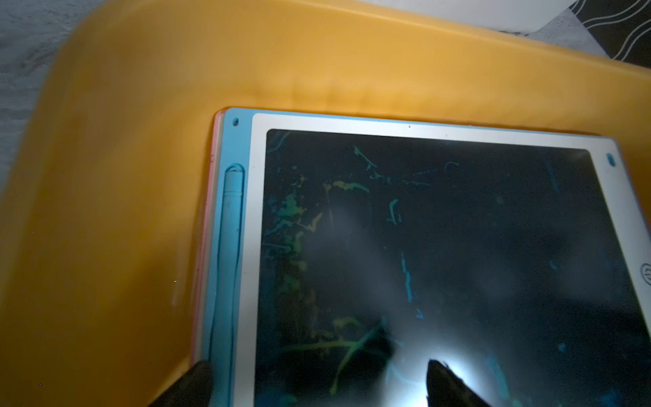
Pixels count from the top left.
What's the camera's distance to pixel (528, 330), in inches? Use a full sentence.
Along the camera's viewing axis, pixel (528, 330) is 4.9 inches out.
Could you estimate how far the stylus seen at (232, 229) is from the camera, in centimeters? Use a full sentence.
From the lens, the stylus seen at (232, 229) is about 10.6 centimeters away.
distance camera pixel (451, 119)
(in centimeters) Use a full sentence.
The camera sees pixel (451, 119) at a depth of 14.4 centimeters.
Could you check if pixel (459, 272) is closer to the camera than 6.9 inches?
Yes.
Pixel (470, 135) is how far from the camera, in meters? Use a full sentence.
The distance from the camera to pixel (470, 135) is 0.142 meters.
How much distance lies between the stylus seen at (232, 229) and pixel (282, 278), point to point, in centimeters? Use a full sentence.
The Euclidean distance from the stylus seen at (232, 229) to pixel (282, 278) measures 3.2 centimeters.
